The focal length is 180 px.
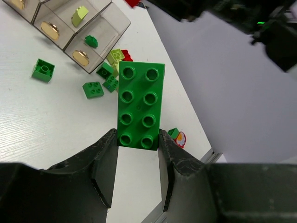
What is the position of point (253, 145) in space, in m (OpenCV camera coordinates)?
(0.429, 0.128, 0.713)

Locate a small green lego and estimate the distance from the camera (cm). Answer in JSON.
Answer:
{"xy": [91, 41], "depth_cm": 47.1}

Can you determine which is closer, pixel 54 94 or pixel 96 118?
pixel 54 94

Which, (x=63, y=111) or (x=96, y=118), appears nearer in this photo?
(x=63, y=111)

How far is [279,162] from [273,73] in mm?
326

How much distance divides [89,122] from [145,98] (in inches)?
12.04

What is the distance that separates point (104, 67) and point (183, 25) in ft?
1.611

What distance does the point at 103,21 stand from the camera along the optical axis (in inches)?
22.08

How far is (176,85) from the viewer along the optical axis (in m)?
0.740

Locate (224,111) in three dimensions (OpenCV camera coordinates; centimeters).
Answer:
(32.9, -0.8, 74.8)

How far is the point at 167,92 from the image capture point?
0.675 metres

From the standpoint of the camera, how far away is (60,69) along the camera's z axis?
0.402m

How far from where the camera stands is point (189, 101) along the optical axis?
30.41 inches

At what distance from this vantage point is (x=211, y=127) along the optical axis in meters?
0.796

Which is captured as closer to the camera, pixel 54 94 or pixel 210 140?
pixel 54 94

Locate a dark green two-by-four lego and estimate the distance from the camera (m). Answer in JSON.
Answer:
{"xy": [140, 105], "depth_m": 0.130}

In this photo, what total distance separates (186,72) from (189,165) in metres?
0.780

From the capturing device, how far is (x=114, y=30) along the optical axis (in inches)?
23.04

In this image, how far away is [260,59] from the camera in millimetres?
637
